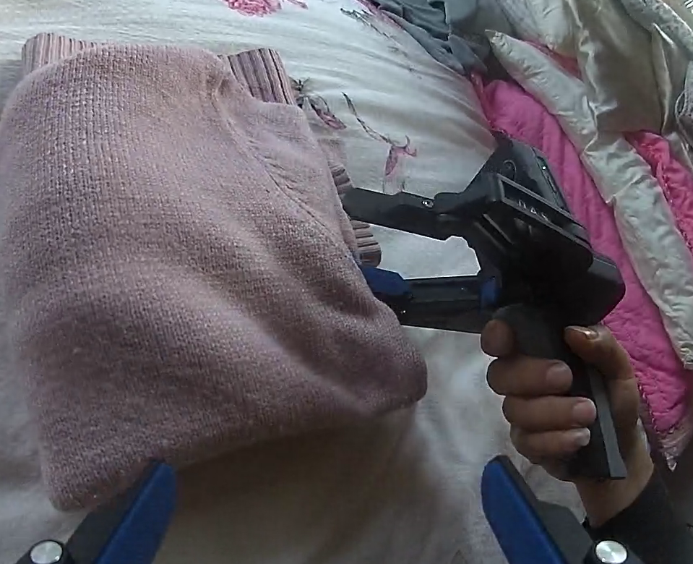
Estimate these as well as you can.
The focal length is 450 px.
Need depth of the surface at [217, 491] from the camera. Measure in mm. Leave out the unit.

188

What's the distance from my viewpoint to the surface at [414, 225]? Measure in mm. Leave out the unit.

216

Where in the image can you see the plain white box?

Not visible

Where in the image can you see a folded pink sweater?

[184, 265]

